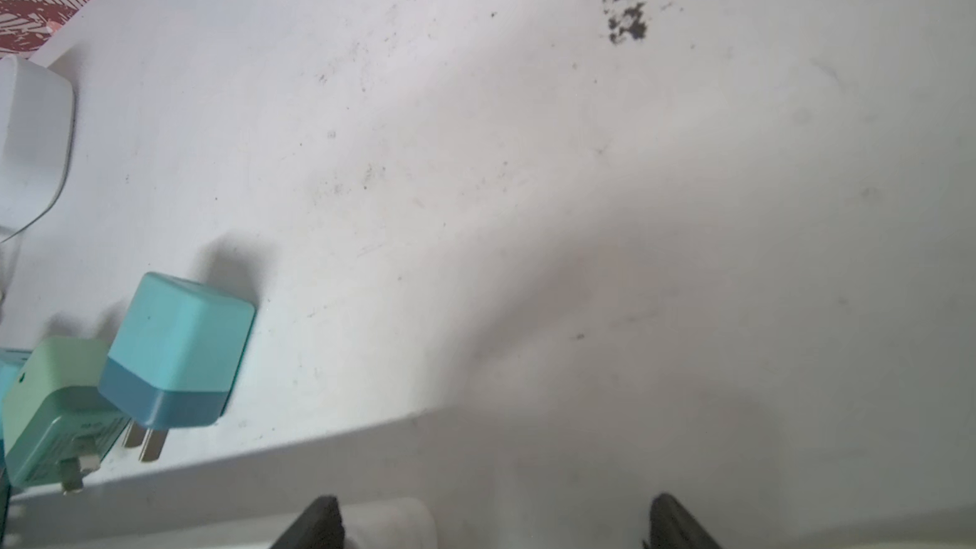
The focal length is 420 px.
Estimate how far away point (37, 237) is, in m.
0.261
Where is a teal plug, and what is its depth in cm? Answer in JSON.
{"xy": [169, 371], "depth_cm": 14.3}
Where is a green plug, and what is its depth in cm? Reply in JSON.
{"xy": [61, 421], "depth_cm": 16.6}
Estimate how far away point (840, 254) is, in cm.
9.6
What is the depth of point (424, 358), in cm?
13.3
